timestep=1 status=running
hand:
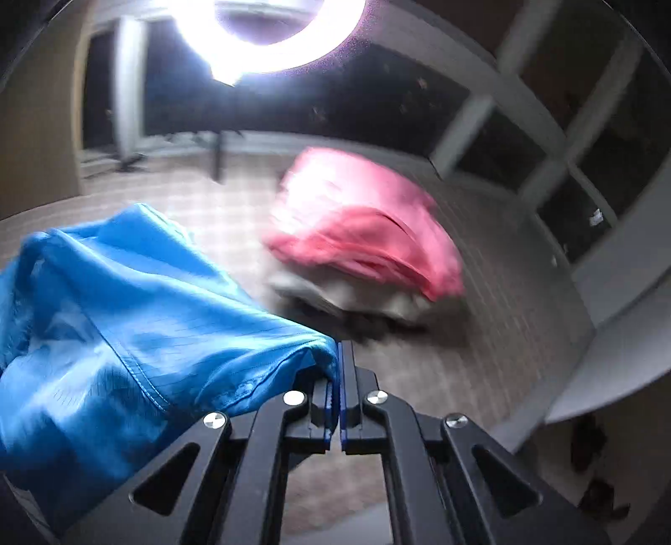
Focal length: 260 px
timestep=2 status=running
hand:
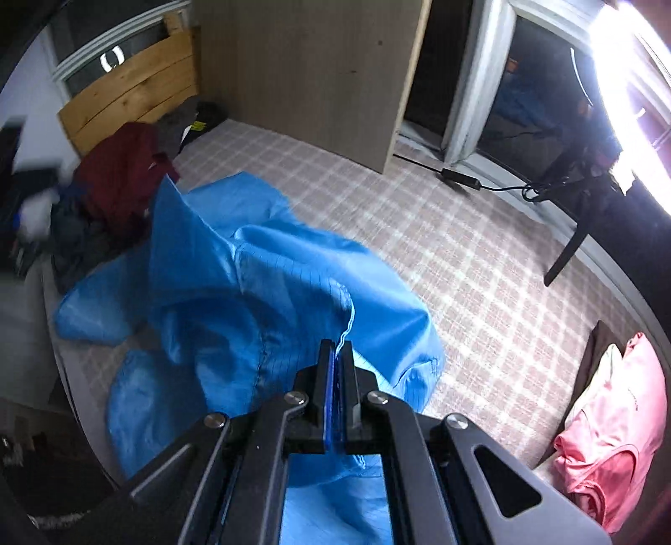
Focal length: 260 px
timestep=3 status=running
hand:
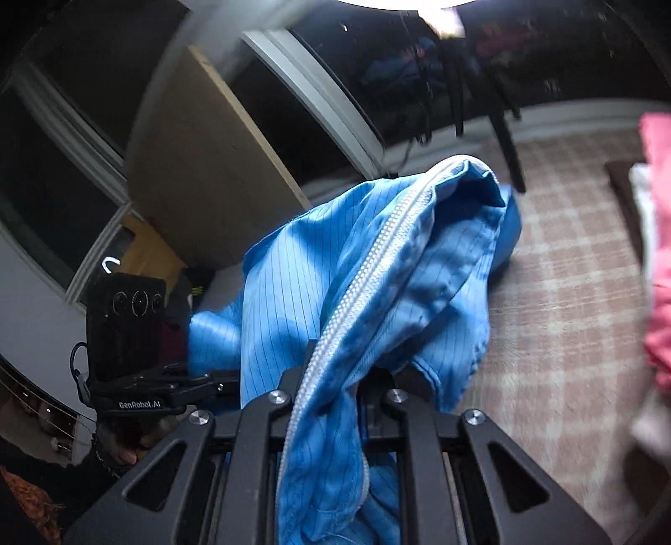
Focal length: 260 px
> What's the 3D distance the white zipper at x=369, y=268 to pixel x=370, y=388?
~4.3 cm
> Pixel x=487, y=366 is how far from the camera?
~23.7 cm
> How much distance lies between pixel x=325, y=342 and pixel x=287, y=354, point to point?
~4.8 cm
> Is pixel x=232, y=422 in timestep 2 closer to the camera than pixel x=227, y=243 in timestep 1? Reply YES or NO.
YES
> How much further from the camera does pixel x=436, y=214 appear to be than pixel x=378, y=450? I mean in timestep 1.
~60.0 cm
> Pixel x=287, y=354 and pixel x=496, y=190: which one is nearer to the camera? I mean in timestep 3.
Pixel x=496, y=190
